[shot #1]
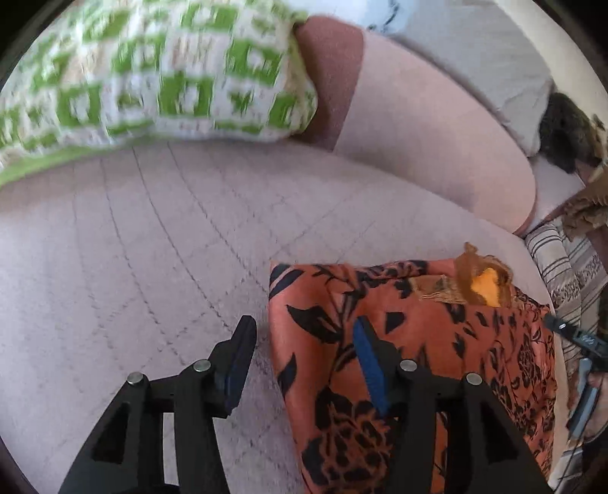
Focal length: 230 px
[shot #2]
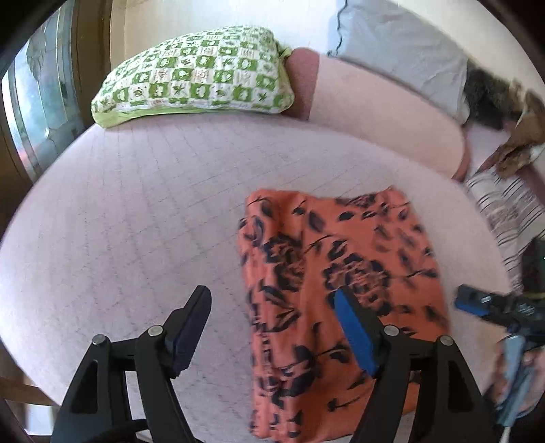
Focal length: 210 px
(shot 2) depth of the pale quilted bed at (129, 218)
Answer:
Around 21.5 cm.
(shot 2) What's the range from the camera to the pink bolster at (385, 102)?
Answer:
47.9 cm, roughly.
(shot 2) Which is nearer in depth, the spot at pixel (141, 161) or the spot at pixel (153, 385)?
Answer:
The spot at pixel (153, 385), I think.
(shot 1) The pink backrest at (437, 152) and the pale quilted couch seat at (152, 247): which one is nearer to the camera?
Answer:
The nearer one is the pale quilted couch seat.
